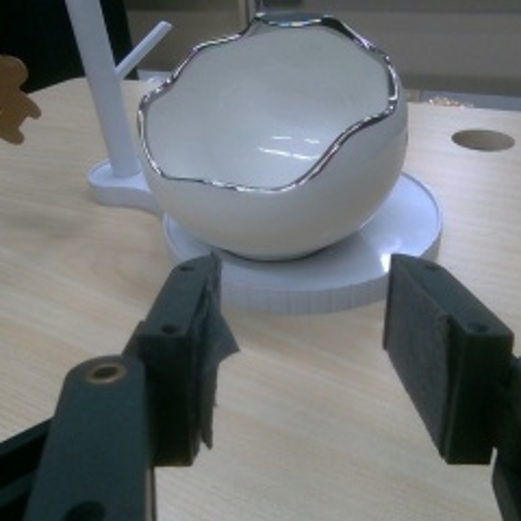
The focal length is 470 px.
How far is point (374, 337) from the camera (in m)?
0.216
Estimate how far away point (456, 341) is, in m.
0.071
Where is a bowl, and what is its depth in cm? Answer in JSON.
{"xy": [274, 116], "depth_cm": 28.2}
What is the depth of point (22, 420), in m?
0.192
